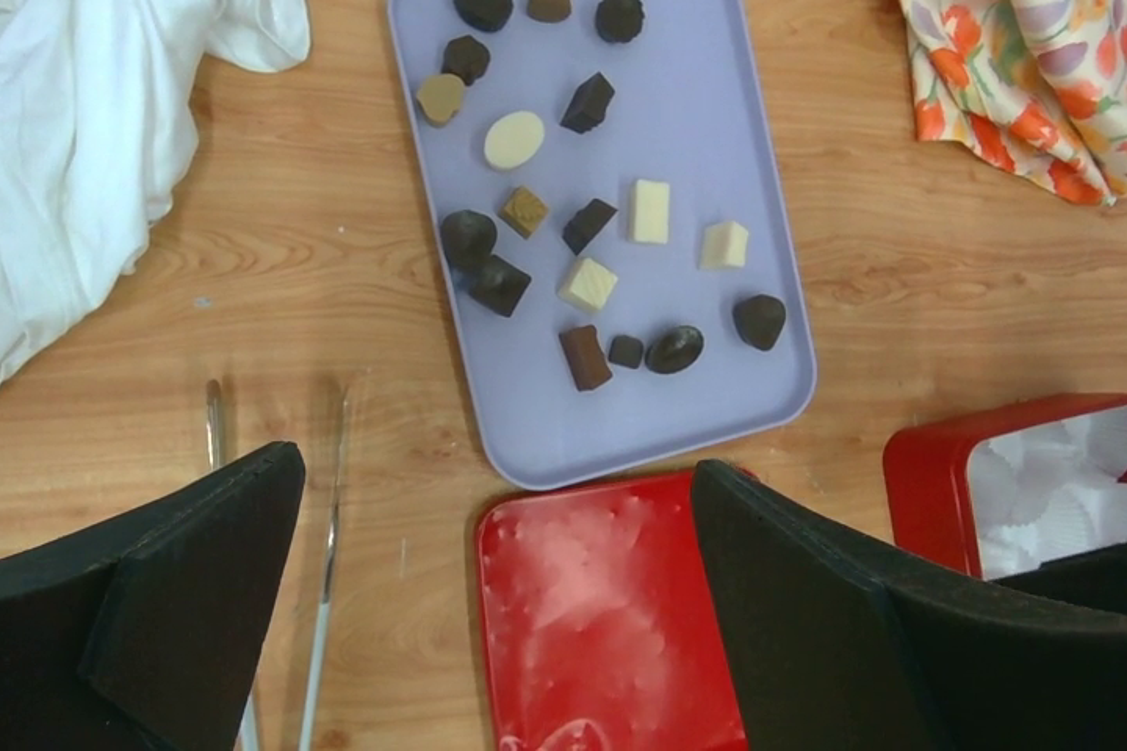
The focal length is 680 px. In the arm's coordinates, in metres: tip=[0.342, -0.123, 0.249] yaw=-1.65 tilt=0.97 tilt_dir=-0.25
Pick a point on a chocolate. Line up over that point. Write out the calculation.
Chocolate: pixel (579, 340)
Where the gripper would land: (399, 445)
Error right in the picture ≈ 0.096 m
Error up in the picture ≈ 0.061 m
Picture right, in the arm's axes = (cos(yaw), sin(yaw)) = (cos(-1.65), sin(-1.65)) = (-0.079, -0.997)
Picture up, in the arm's axes = (-sin(yaw), cos(yaw)) = (0.997, -0.079)
Move = error right × picture right + error up × picture up = 0.096 × (-0.079, -0.997) + 0.061 × (0.997, -0.079) = (0.053, -0.101) m
New position = tip + move = (0.342, -0.123) + (0.053, -0.101) = (0.395, -0.224) m
Length of the move = √(0.053² + (-0.101)²) = 0.114 m
Already lined up (within 0.02 m)? 0.114 ≥ 0.02, so no
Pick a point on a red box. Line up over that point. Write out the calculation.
Red box: pixel (925, 457)
Where the gripper would land: (399, 445)
Error right in the picture ≈ 0.325 m
Error up in the picture ≈ -0.002 m
Picture right, in the arm's axes = (cos(yaw), sin(yaw)) = (cos(-1.65), sin(-1.65)) = (-0.079, -0.997)
Picture up, in the arm's axes = (-sin(yaw), cos(yaw)) = (0.997, -0.079)
Move = error right × picture right + error up × picture up = 0.325 × (-0.079, -0.997) + (-0.002) × (0.997, -0.079) = (-0.028, -0.324) m
New position = tip + move = (0.342, -0.123) + (-0.028, -0.324) = (0.314, -0.447) m
Length of the move = √((-0.028)² + (-0.324)²) = 0.325 m
Already lined up (within 0.02 m)? 0.325 ≥ 0.02, so no
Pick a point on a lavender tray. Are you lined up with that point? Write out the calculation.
Lavender tray: pixel (686, 136)
Where the gripper would land: (399, 445)
Error right in the picture ≈ 0.170 m
Error up in the picture ≈ 0.194 m
Picture right, in the arm's axes = (cos(yaw), sin(yaw)) = (cos(-1.65), sin(-1.65)) = (-0.079, -0.997)
Picture up, in the arm's axes = (-sin(yaw), cos(yaw)) = (0.997, -0.079)
Move = error right × picture right + error up × picture up = 0.170 × (-0.079, -0.997) + 0.194 × (0.997, -0.079) = (0.180, -0.185) m
New position = tip + move = (0.342, -0.123) + (0.180, -0.185) = (0.522, -0.308) m
Length of the move = √(0.180² + (-0.185)²) = 0.258 m
Lined up (within 0.02 m)? 0.258 ≥ 0.02, so no
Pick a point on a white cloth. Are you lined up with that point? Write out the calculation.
White cloth: pixel (8, 125)
Where the gripper would land: (399, 445)
Error right in the picture ≈ -0.170 m
Error up in the picture ≈ 0.128 m
Picture right, in the arm's axes = (cos(yaw), sin(yaw)) = (cos(-1.65), sin(-1.65)) = (-0.079, -0.997)
Picture up, in the arm's axes = (-sin(yaw), cos(yaw)) = (0.997, -0.079)
Move = error right × picture right + error up × picture up = -0.170 × (-0.079, -0.997) + 0.128 × (0.997, -0.079) = (0.141, 0.159) m
New position = tip + move = (0.342, -0.123) + (0.141, 0.159) = (0.483, 0.036) m
Length of the move = √(0.141² + 0.159²) = 0.213 m
Lined up (within 0.02 m)? 0.213 ≥ 0.02, so no
